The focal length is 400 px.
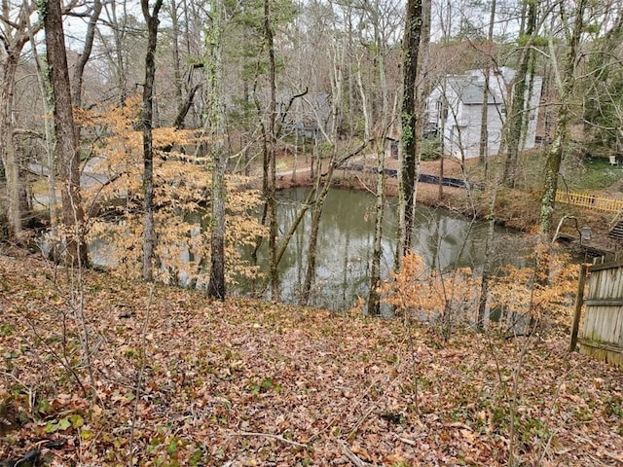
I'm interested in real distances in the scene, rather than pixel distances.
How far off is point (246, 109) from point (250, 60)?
178 cm

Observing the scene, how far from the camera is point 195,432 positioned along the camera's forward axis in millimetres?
3707

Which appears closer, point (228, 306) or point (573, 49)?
point (228, 306)

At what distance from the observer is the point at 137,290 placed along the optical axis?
8.05 meters

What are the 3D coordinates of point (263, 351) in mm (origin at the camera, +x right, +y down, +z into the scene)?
(-682, 1675, 5660)

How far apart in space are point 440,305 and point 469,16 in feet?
51.1

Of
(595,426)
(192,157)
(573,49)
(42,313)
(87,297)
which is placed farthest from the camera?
(192,157)

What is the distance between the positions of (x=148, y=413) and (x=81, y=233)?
301 cm

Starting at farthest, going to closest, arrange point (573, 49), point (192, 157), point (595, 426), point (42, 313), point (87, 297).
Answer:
point (192, 157), point (573, 49), point (87, 297), point (42, 313), point (595, 426)

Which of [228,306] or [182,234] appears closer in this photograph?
[228,306]

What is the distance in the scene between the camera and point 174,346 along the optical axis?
543 centimetres

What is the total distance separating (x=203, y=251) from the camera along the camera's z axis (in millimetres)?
12094

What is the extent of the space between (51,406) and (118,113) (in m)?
8.43

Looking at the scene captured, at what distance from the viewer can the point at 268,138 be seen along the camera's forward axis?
11453mm

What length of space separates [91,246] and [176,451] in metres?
16.3

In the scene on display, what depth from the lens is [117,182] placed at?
10.5 meters

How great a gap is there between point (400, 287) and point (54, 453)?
21.3 feet

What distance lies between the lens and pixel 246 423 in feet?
13.0

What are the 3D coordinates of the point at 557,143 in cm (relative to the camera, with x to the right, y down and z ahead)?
(601, -220, 977)

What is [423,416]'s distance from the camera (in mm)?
4238

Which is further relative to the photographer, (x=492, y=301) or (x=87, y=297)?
(x=492, y=301)

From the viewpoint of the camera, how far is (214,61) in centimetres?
677

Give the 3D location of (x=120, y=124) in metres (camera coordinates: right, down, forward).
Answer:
(-4.80, -2.75, 10.03)
